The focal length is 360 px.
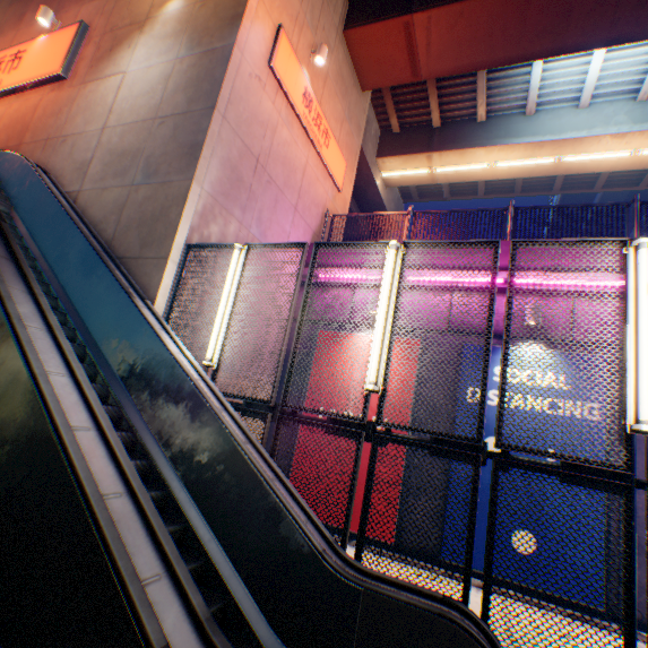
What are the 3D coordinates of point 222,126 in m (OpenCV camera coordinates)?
(-1.88, -3.69, 6.91)

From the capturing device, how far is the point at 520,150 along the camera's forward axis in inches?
557

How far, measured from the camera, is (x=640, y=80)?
12233 millimetres

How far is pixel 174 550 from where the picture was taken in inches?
84.1

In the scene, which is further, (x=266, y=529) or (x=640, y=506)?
(x=640, y=506)

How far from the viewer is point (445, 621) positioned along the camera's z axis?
2800 millimetres

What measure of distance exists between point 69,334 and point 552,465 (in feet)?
21.0

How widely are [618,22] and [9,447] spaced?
14952 millimetres

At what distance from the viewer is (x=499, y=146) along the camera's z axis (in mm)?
14155

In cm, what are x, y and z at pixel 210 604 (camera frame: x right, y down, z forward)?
(-104, 260, 334)

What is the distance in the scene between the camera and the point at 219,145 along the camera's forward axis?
689 cm

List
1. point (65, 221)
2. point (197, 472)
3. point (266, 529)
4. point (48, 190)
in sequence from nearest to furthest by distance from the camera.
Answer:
point (266, 529) → point (197, 472) → point (65, 221) → point (48, 190)

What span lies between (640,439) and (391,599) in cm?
609

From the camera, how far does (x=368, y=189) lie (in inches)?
673

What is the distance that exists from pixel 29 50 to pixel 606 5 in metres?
15.3

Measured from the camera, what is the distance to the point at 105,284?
5.65 m

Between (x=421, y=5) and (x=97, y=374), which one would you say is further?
(x=421, y=5)

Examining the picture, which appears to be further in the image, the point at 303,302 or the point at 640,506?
the point at 640,506

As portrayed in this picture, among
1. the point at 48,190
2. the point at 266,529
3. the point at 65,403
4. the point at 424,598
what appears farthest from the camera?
the point at 48,190

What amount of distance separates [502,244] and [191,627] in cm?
869

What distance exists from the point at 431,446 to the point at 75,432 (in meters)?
3.23

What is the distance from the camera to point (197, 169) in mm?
6439

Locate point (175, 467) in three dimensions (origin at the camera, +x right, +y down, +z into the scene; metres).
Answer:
(-1.70, 1.66, 4.20)
